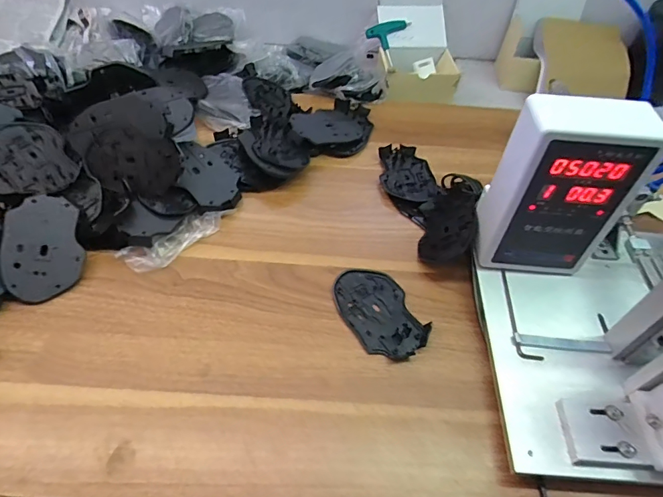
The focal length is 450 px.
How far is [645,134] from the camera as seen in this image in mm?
373

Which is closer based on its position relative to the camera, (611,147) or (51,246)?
(611,147)

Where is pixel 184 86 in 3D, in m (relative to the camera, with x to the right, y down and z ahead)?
(-0.219, -0.242, 0.663)

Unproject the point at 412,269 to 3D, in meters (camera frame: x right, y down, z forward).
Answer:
(0.093, 0.024, 0.513)

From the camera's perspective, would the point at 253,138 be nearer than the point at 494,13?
Yes

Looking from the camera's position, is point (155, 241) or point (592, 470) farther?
point (155, 241)

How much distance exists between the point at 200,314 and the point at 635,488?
419 mm

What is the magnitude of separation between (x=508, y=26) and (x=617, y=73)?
0.658 ft

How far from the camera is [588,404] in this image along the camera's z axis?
0.391m

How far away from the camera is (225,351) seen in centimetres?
43.7

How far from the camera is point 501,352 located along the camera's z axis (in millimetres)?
420

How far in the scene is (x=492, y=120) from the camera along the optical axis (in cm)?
63.9

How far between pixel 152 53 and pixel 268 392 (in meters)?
0.599

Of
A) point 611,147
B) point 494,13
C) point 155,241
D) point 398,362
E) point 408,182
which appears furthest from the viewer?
point 494,13

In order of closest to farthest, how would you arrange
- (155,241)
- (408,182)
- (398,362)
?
1. (398,362)
2. (155,241)
3. (408,182)

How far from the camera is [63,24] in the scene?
31.55 inches

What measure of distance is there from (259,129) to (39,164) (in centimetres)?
26.8

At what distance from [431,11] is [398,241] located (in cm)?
46.8

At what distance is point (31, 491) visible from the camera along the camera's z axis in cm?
35.8

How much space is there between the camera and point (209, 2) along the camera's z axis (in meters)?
0.868

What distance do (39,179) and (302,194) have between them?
30.4 centimetres

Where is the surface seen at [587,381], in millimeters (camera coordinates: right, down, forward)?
(237, 123, 413)

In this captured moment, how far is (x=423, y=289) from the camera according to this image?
494mm
